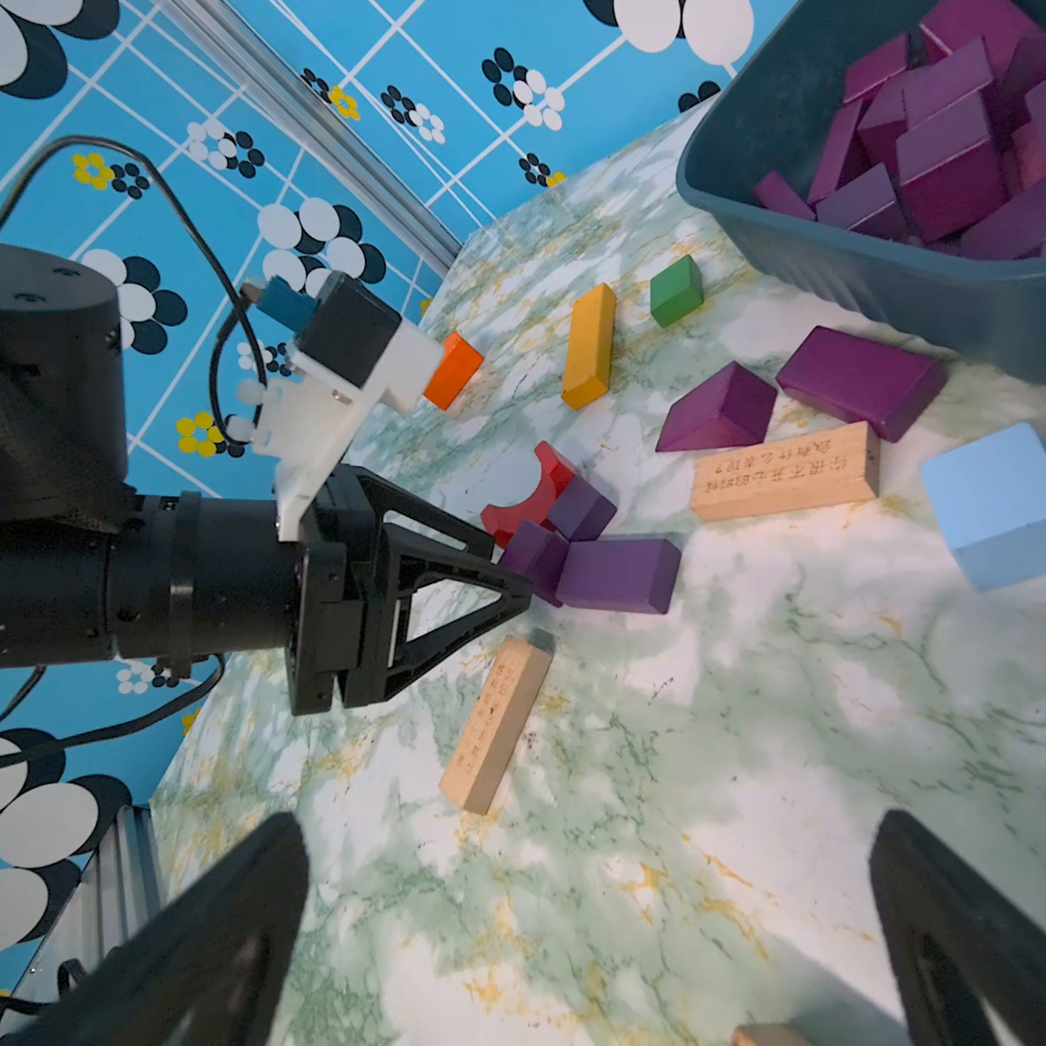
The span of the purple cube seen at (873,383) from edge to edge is 31 millimetres.
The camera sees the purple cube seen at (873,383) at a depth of 221 millimetres.
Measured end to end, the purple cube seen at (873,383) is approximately 57 millimetres.
